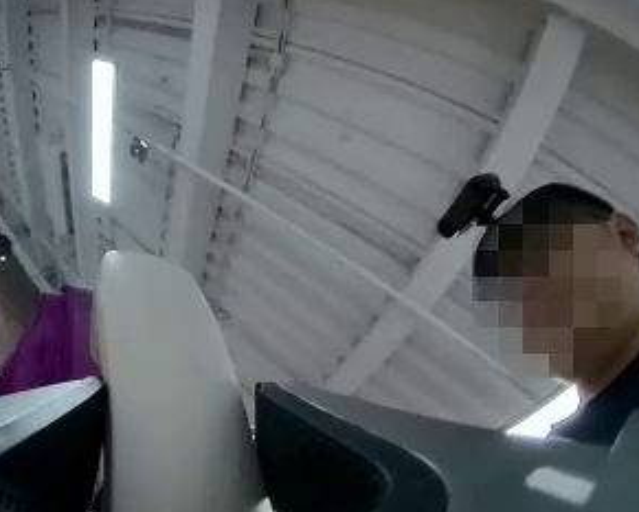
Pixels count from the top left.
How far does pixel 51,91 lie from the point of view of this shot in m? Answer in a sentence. That's 2.95 metres.
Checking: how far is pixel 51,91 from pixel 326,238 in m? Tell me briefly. Roughly 3.92 metres in a straight line.
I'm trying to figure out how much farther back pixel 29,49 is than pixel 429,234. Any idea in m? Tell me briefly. 0.82 metres behind.
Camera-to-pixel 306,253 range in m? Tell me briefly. 2.39 metres from the camera.
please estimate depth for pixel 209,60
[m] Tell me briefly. 1.63 metres, roughly.
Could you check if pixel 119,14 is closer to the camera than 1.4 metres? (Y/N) N.
